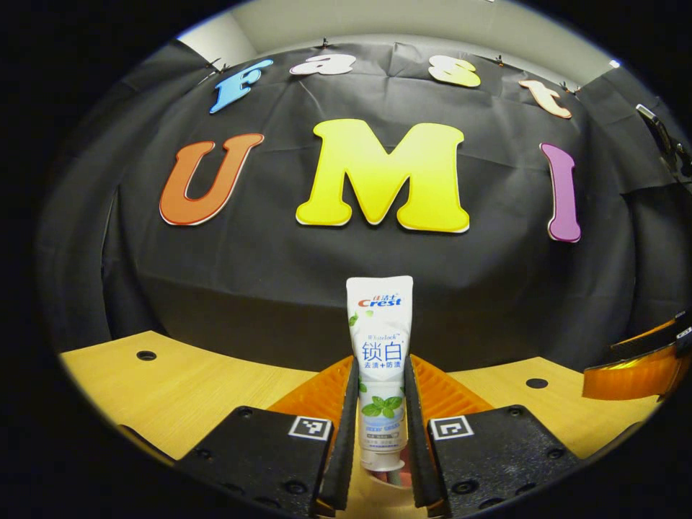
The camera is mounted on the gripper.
> Work out how far point [241, 401] is from the camera's viewpoint.
10.3 inches
> Work out how far point [383, 285] is from the camera's viewpoint.
5.5 inches
> Work out how far point [442, 226] is from the camera's viewpoint.
16.5 inches
> Work out how far point [255, 302] is from the camera's viewpoint.
16.6 inches
> Work out how far point [422, 333] is from the camera's viewpoint.
16.2 inches
> Work out how far point [504, 307] is from the camera's viewpoint.
15.2 inches
> What's the depth of point [370, 147] in this frame?
17.7 inches
